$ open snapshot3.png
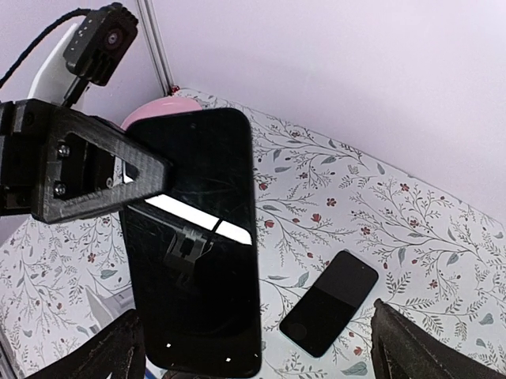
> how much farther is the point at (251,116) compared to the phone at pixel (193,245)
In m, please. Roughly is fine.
0.46 metres
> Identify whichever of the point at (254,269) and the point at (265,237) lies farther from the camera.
the point at (265,237)
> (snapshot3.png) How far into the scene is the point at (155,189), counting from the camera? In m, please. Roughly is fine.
0.12 metres
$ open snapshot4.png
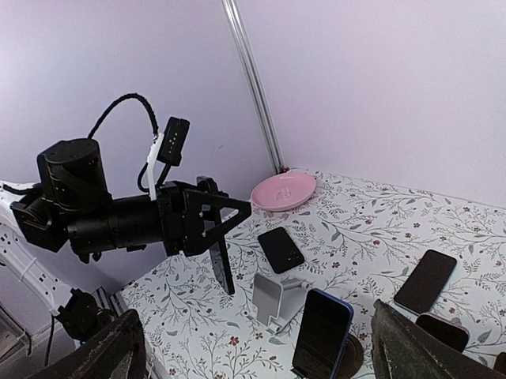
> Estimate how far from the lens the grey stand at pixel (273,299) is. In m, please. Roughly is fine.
0.41 metres
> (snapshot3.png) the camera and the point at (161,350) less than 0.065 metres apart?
no
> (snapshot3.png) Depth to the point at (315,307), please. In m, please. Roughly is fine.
0.32 metres
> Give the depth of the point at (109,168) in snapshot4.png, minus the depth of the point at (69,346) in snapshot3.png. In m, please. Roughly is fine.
0.34 metres
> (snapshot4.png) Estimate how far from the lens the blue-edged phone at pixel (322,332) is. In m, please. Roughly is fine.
0.30 metres
